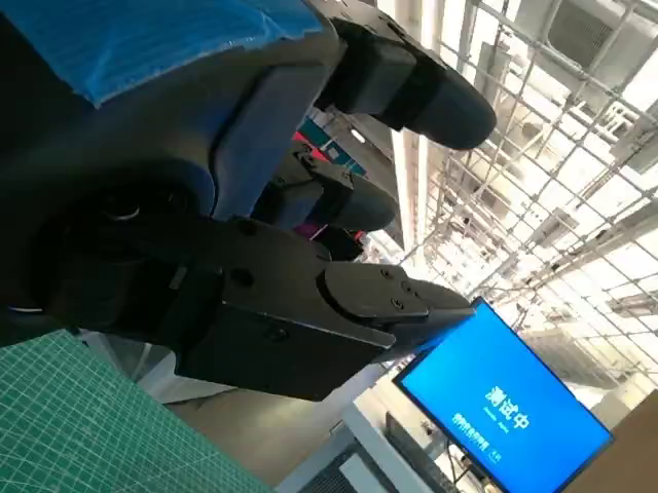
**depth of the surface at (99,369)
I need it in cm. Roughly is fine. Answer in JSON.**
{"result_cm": 43}

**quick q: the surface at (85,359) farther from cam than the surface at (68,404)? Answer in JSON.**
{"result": true}

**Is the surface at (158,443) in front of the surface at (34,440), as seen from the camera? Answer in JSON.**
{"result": false}

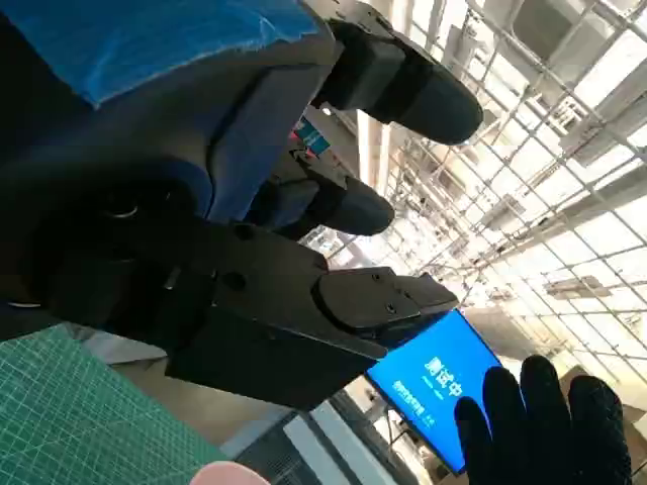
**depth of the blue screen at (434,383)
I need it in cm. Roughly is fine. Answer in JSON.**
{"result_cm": 126}

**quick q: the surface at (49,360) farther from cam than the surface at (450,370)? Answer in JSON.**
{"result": false}

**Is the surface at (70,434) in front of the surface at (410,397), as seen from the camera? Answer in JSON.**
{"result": true}

